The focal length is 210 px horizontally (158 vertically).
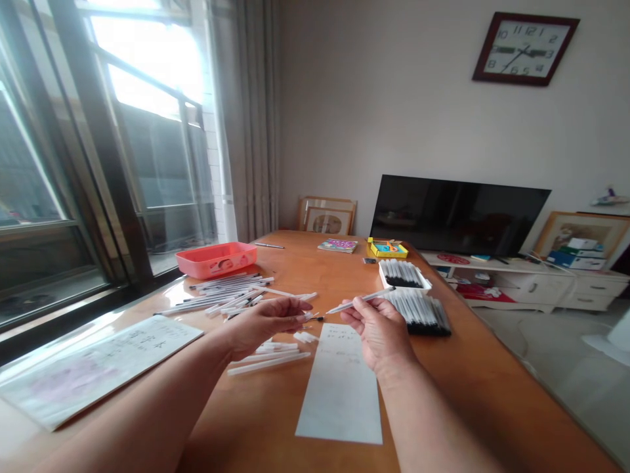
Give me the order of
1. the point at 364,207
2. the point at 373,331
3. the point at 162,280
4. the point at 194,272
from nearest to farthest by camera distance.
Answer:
the point at 373,331, the point at 194,272, the point at 162,280, the point at 364,207

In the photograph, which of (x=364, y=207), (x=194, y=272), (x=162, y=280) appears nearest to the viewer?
(x=194, y=272)

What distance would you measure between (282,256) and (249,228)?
0.602 metres

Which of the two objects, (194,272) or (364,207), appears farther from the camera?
(364,207)

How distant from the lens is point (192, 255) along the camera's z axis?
724 millimetres

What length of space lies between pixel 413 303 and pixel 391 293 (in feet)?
0.221

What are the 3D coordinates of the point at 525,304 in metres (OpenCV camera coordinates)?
(1.817, 0.786, 1.533)

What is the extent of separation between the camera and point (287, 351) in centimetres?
36.5

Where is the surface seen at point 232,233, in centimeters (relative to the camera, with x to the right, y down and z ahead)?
(-48.8, -2.4, 136.8)

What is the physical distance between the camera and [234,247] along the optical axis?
2.695 feet

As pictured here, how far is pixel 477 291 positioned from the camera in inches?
70.65

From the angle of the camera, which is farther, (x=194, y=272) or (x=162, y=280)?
(x=162, y=280)

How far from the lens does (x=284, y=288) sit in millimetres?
602

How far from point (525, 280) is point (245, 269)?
87.40 inches

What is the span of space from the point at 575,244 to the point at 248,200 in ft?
9.235

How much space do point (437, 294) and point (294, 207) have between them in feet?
5.048

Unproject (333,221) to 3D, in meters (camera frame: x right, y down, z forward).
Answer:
(0.177, -0.175, 1.861)

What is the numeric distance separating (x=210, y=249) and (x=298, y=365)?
0.575 meters

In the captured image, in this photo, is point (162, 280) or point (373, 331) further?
point (162, 280)

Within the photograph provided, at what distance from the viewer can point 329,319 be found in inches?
17.77

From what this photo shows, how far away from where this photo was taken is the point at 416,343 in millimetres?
392

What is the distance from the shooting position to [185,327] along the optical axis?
447 millimetres

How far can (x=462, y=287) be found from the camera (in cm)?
191.4
